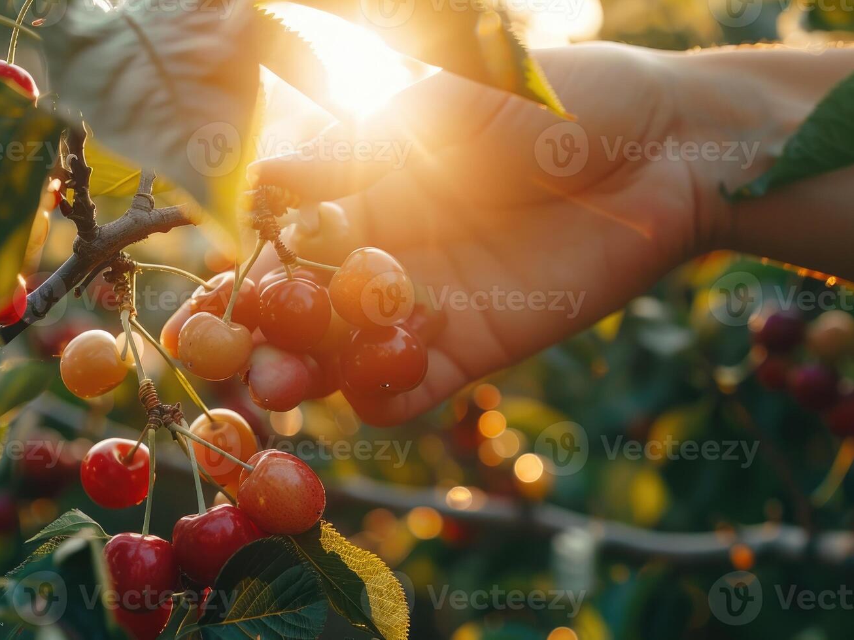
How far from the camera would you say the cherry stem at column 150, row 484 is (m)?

0.266 m

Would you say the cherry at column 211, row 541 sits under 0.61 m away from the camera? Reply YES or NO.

YES

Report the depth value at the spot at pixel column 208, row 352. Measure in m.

0.288 m

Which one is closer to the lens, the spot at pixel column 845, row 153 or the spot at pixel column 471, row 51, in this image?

The spot at pixel column 471, row 51

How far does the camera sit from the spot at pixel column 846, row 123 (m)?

0.353 m

